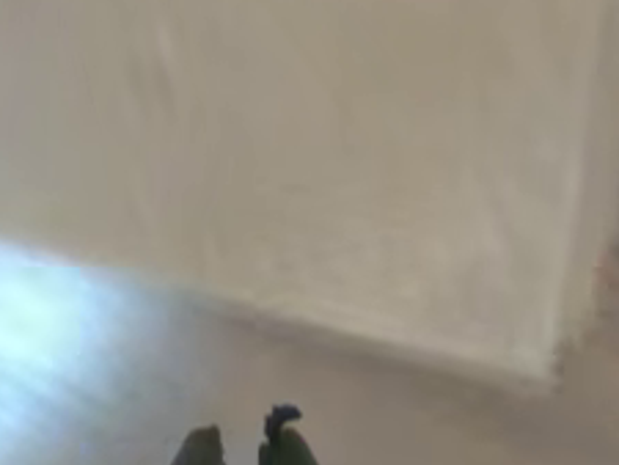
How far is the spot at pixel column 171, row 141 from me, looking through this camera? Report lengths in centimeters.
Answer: Looks like 22.0 centimeters.
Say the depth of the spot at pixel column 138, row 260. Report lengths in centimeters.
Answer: I'd estimate 23.3 centimeters.
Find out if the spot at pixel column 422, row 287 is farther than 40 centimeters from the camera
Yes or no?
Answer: no
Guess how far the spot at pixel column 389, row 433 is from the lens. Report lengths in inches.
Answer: Somewhere near 13.3 inches.
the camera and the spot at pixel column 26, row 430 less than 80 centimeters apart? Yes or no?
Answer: yes
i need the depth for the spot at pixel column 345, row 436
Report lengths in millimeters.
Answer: Looks like 345 millimeters.
